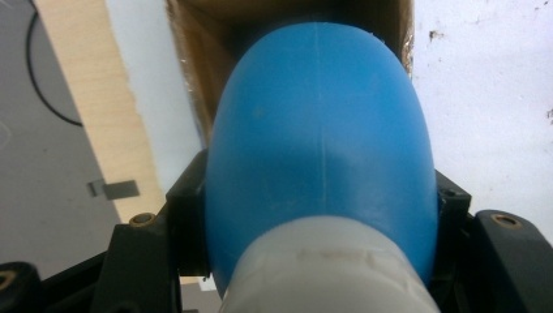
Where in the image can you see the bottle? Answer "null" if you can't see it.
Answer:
(x=320, y=145)
